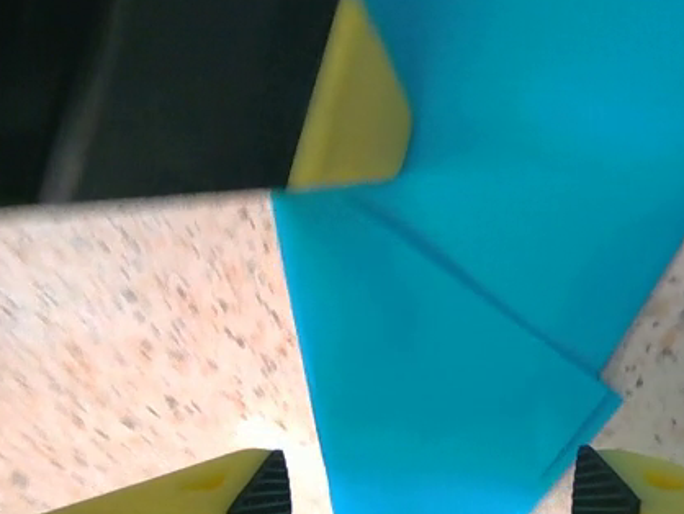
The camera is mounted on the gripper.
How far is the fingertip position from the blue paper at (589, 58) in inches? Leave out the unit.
4.5
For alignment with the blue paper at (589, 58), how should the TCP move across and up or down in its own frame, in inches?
right 1.6, up 1.7
